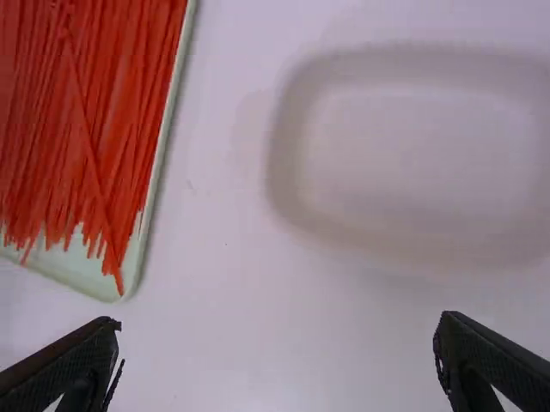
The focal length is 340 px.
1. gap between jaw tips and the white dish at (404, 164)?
18.6 centimeters
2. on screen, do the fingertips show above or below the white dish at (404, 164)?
below
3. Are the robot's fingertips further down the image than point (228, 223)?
yes
